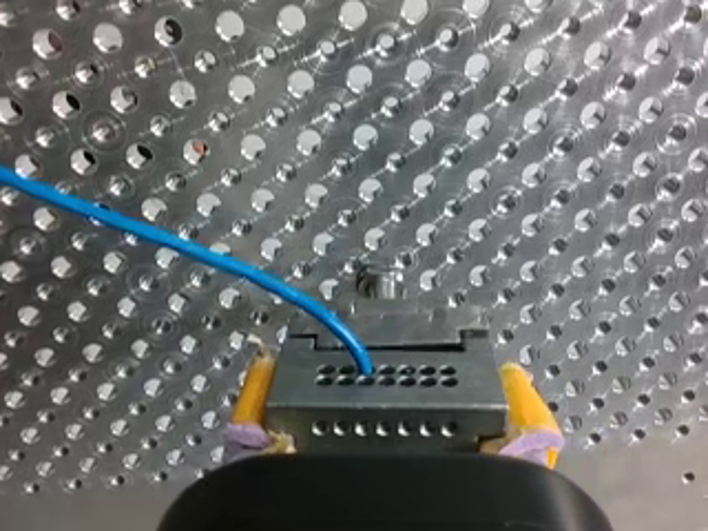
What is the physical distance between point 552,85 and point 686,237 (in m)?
0.083

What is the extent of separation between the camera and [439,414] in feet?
0.387

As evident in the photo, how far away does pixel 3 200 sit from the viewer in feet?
0.813

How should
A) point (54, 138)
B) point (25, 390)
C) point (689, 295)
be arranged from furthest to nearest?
point (25, 390) → point (689, 295) → point (54, 138)

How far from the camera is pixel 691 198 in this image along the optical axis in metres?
0.245

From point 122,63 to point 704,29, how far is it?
7.57 inches

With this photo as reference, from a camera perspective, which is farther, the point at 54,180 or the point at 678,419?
the point at 678,419

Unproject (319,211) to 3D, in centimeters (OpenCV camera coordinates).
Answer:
(-1.3, -2.0, 24.9)

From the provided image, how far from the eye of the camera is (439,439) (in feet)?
0.397

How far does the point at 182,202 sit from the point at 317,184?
50 mm

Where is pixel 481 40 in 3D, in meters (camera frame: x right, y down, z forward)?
(0.042, -0.074, 0.221)

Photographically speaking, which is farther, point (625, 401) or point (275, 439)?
point (625, 401)

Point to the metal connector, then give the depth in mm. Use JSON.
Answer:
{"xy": [383, 403], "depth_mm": 118}

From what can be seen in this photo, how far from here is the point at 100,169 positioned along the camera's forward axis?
0.794 ft

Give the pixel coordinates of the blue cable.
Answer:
[127, 226]

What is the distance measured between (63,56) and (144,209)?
0.057 metres

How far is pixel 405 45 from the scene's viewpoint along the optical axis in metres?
0.222

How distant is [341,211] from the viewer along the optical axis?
249mm

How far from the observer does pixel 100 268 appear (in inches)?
10.24
